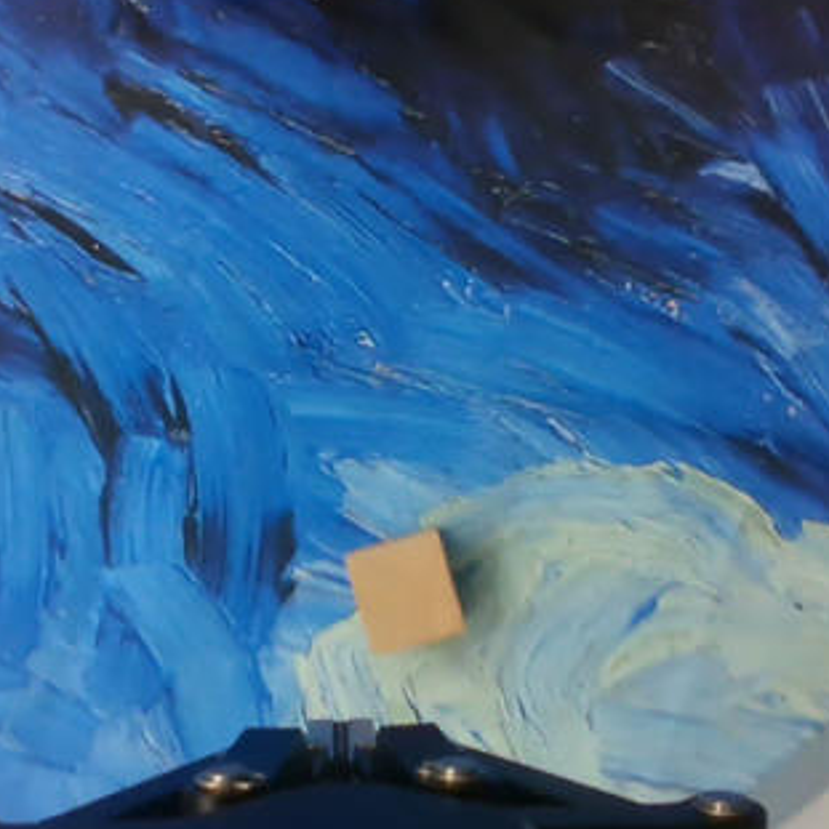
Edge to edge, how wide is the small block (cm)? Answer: 3.0
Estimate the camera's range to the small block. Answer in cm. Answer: 35.9
